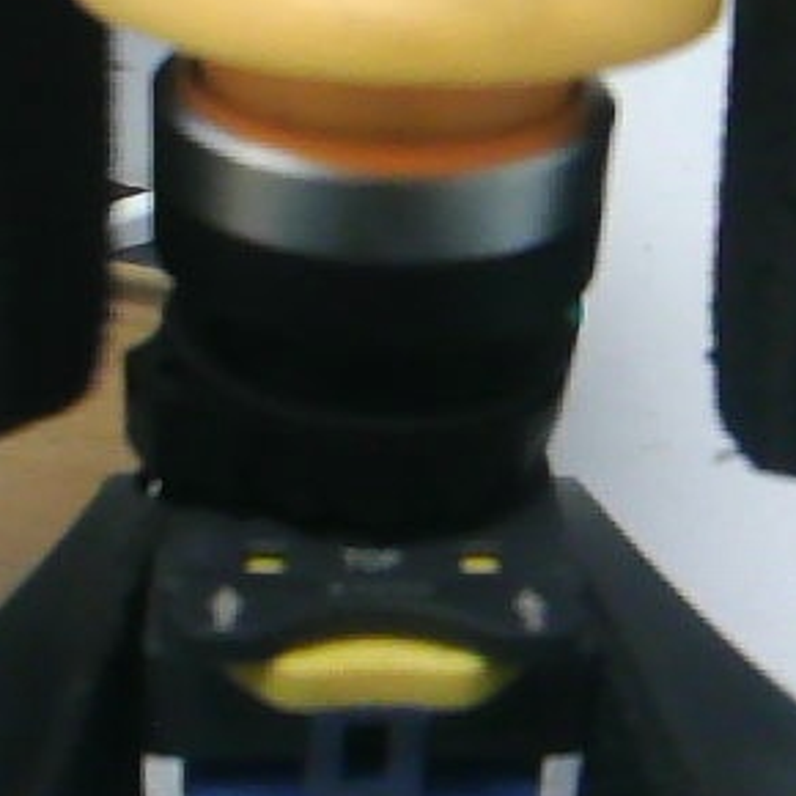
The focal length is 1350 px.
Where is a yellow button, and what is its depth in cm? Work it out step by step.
Position in the image: (344, 671)
Opposite edges: (234, 676), (509, 671)
Span in pixels = sqrt((509 - 234)^2 + (676 - 671)^2) = 275 px
Physical span ≈ 1.8 cm
Distance from the camera = focal length * physical span / span in pixels = 1350 * 1.8 / 275 = 8.8 cm
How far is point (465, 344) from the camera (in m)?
0.086
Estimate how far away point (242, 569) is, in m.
0.089
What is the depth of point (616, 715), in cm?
8.0
